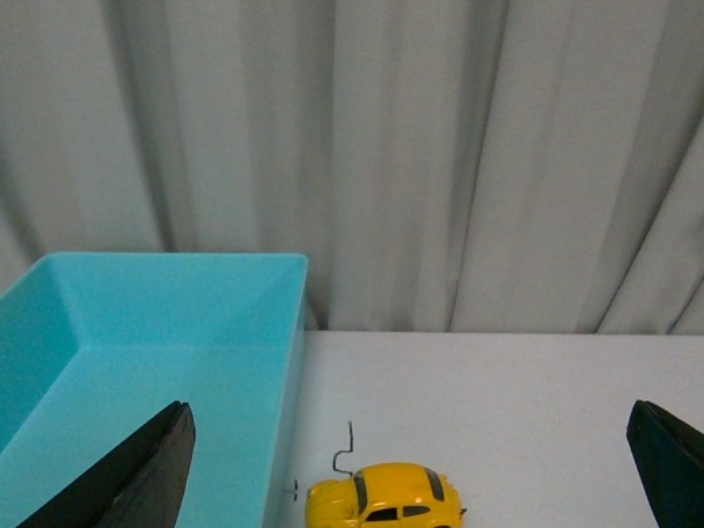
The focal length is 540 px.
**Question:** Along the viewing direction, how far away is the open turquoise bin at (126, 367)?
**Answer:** The z-distance from the camera to the open turquoise bin at (126, 367) is 19.7 inches.

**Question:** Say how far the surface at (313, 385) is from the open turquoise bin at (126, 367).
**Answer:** A string stretched from the surface at (313, 385) to the open turquoise bin at (126, 367) would measure 7.0 inches.

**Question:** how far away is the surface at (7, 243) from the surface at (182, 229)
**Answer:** The segment joining the surface at (182, 229) and the surface at (7, 243) has a length of 6.5 inches.

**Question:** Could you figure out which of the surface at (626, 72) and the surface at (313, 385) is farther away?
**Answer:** Depth comparison of the surface at (626, 72) and the surface at (313, 385): the farther is the surface at (313, 385).

